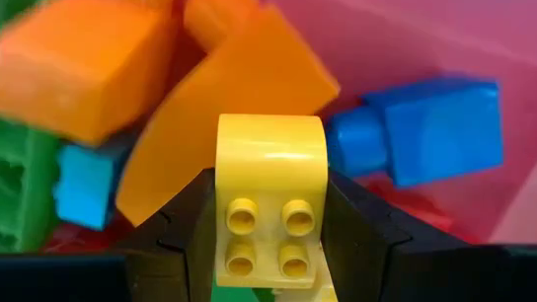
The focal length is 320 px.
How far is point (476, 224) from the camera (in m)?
0.16
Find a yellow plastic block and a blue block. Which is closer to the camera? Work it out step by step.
Yellow plastic block: at (272, 166), depth ≈ 8.8 cm
Blue block: at (421, 134), depth ≈ 11.3 cm
Compare the depths: 8.8 < 11.3
Closer to the camera: yellow plastic block
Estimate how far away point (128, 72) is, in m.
0.09
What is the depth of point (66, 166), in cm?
12.4
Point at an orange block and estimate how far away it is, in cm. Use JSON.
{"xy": [79, 58], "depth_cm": 8.3}
